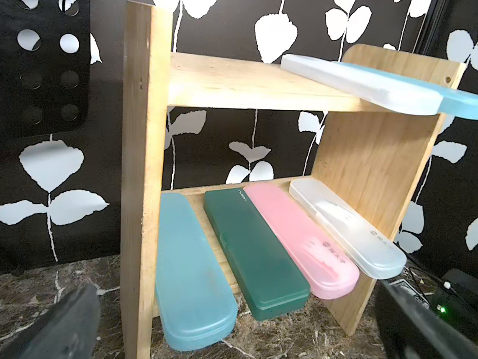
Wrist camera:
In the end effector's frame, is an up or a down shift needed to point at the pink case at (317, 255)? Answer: down
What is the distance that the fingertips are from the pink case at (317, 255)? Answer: 0.305 m
